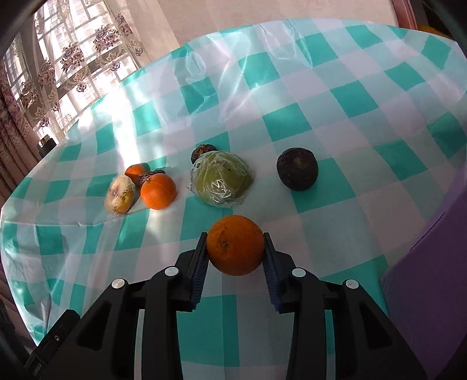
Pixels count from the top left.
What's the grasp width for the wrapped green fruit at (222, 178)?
0.062m.
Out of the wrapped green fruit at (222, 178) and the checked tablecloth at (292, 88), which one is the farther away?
The checked tablecloth.
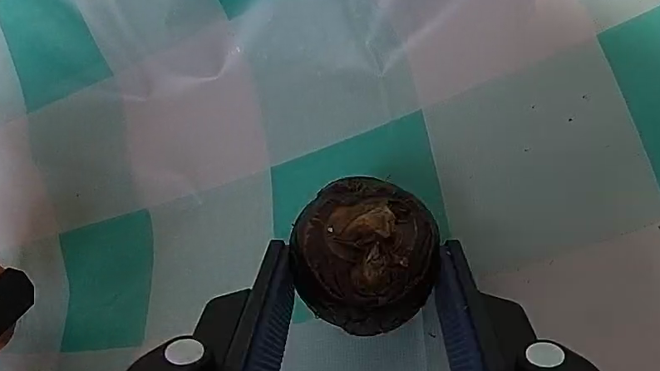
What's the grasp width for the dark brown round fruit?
0.034m.
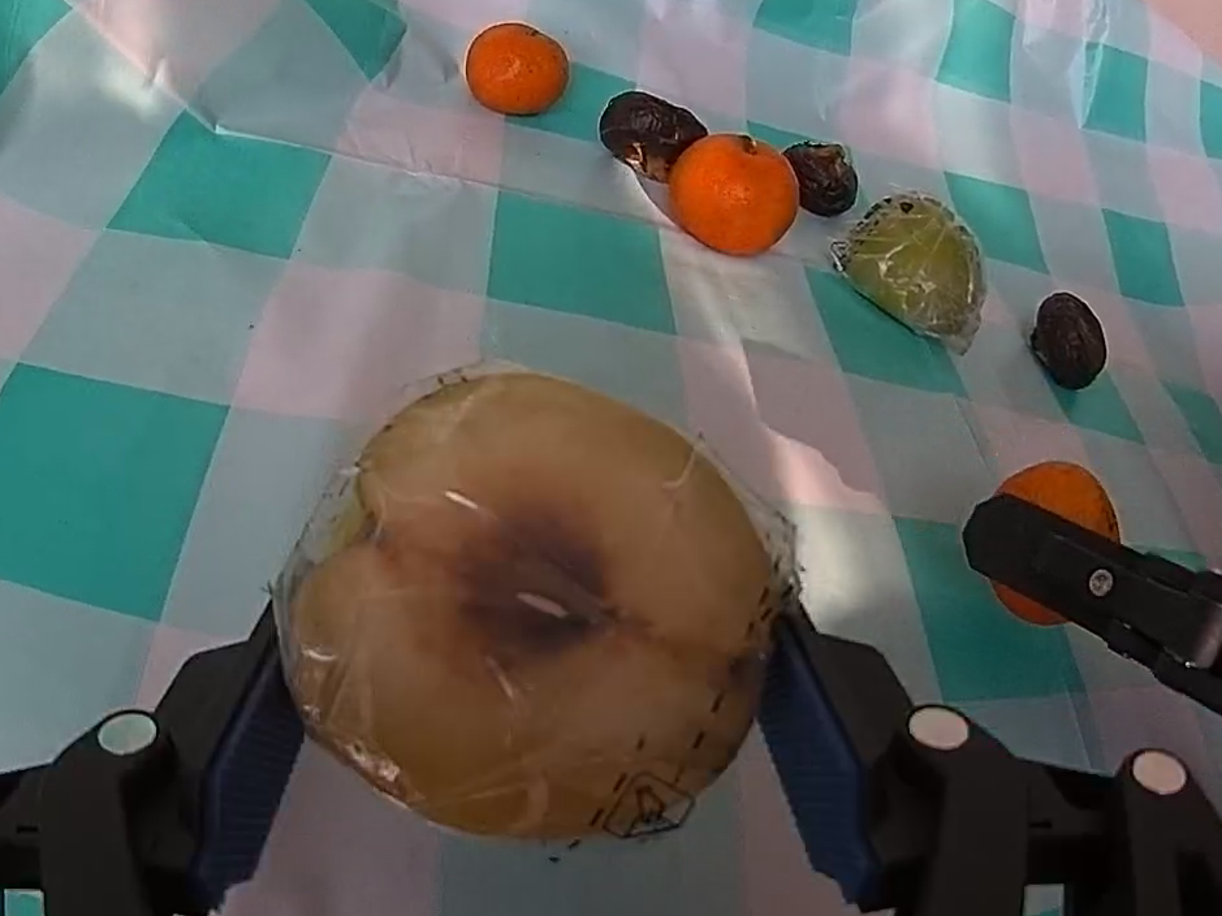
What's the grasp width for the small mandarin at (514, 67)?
0.041m.
